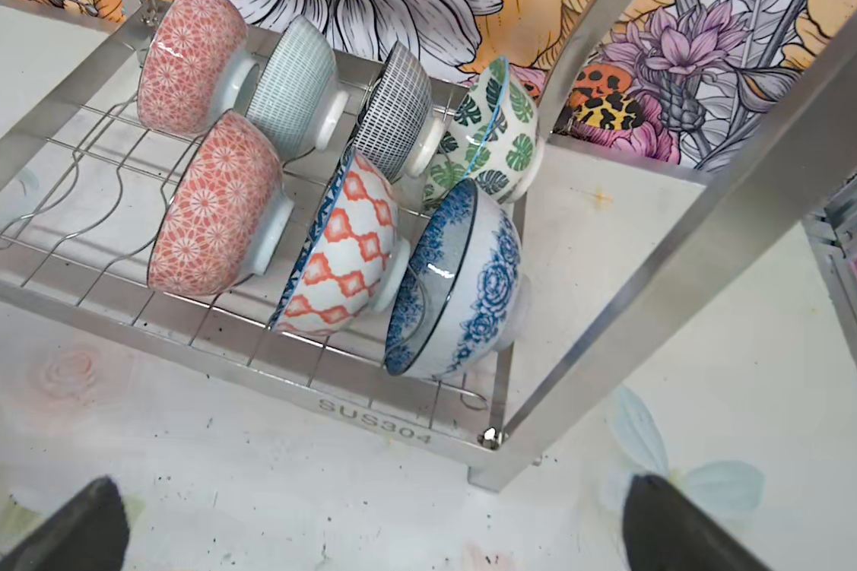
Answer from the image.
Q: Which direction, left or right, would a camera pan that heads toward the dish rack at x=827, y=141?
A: Right.
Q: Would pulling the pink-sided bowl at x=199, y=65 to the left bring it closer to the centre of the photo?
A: No.
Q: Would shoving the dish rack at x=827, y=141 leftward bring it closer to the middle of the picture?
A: Yes.
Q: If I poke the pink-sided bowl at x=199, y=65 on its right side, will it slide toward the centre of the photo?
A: No.
